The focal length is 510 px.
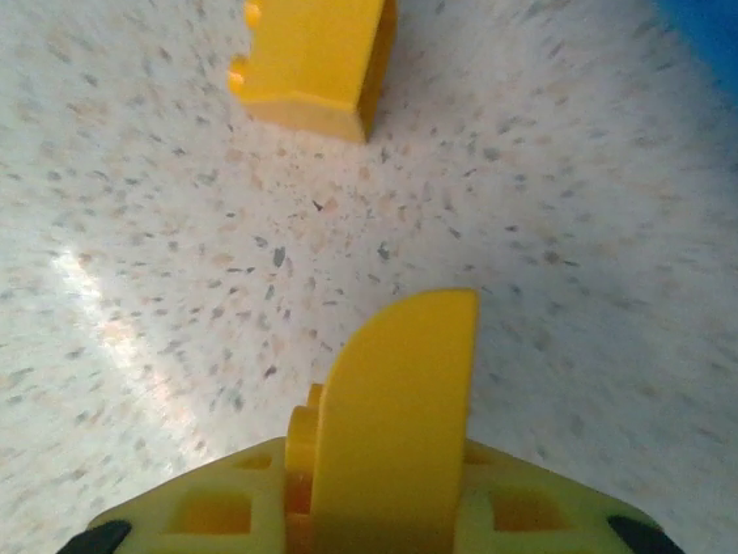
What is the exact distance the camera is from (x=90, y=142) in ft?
0.428

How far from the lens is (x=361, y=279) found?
128 millimetres

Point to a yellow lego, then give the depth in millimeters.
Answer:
[395, 400], 64 millimeters

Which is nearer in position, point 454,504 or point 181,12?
point 454,504

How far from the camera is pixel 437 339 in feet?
0.211

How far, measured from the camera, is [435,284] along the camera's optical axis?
0.127m

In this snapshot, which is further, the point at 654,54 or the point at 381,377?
the point at 654,54

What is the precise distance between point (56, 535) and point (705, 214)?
186mm

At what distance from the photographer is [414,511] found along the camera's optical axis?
63 millimetres

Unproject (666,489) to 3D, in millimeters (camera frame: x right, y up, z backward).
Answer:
(73, -52, -127)

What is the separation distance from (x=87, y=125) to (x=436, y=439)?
0.397 ft

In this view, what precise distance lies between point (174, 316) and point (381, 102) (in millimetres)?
75

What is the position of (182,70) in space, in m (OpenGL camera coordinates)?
(-0.048, 0.053, -0.128)

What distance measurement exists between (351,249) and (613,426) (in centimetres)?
7.8

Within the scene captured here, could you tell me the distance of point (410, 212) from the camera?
12.7 centimetres

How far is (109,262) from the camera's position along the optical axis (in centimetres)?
13.2

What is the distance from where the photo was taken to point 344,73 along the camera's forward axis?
3.78 inches
